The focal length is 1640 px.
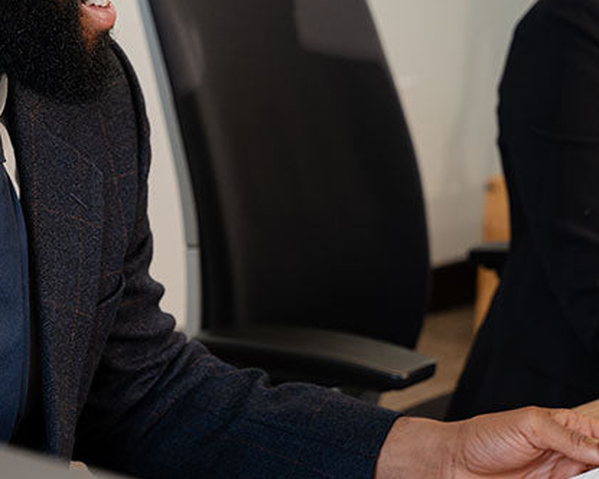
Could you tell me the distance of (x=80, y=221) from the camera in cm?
128

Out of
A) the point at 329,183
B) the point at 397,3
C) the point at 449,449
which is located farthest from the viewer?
the point at 397,3

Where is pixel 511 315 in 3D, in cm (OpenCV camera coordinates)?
(24, 9, 194)

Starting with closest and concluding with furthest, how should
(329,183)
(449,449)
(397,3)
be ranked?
(449,449) < (329,183) < (397,3)

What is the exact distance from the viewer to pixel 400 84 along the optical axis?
11.6 ft

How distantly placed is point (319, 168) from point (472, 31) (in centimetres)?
199

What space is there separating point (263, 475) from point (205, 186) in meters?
0.54

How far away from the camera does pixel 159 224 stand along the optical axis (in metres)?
3.08

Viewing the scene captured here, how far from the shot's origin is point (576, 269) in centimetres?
183

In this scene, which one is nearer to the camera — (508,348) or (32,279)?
(32,279)

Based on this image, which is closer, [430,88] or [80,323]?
[80,323]

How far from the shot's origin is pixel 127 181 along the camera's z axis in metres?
1.36

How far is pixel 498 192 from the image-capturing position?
358 cm

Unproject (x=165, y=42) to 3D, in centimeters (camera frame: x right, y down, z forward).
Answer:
(-14, -21, 171)

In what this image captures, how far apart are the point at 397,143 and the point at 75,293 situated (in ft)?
2.40

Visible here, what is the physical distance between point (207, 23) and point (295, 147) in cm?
17

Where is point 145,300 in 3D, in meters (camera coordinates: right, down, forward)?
(-0.13, 0.05, 1.39)

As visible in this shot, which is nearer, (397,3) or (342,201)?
(342,201)

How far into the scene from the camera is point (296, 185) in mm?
1810

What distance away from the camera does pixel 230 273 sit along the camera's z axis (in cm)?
176

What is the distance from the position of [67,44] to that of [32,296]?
0.64 feet

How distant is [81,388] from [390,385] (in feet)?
1.33

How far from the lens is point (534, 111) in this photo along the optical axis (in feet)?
6.15
